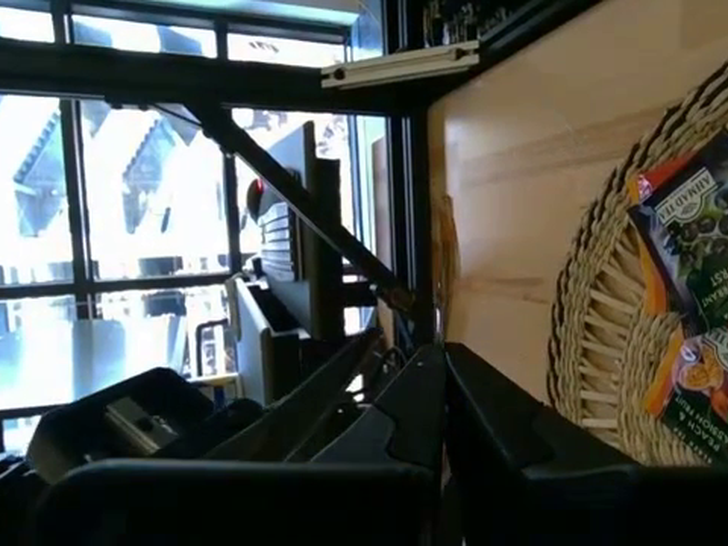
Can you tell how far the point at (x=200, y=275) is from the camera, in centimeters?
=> Its depth is about 321.5cm.
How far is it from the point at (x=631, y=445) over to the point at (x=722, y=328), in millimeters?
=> Somewhere around 96mm.
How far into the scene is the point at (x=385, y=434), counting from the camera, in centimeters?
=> The camera is 6.4cm from the point at (x=385, y=434).
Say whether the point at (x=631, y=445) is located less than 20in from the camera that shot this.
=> Yes.
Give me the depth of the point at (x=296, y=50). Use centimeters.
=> The depth is 381.7cm.
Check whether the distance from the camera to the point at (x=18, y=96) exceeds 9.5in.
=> Yes.
